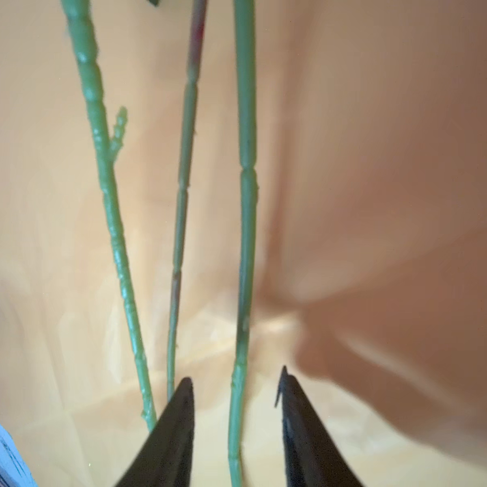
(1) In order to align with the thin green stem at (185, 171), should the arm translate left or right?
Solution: Left
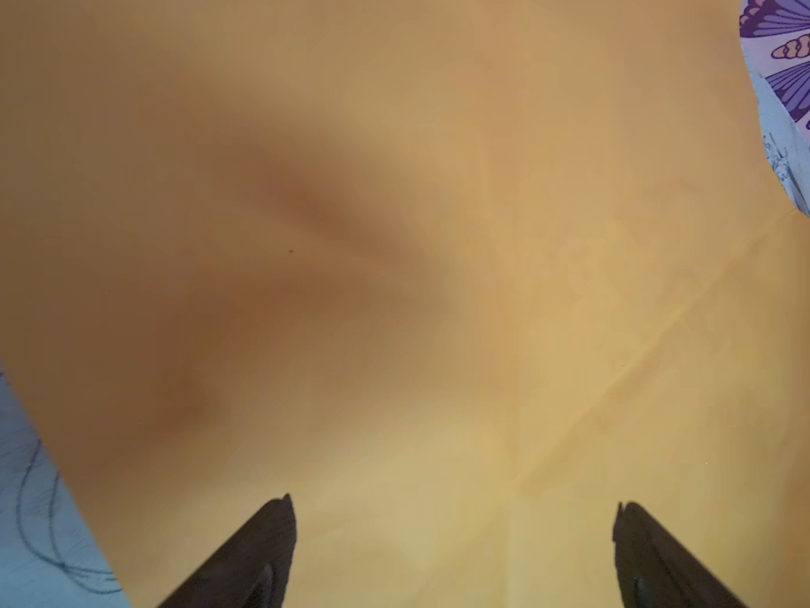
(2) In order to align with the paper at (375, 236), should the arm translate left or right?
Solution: Left
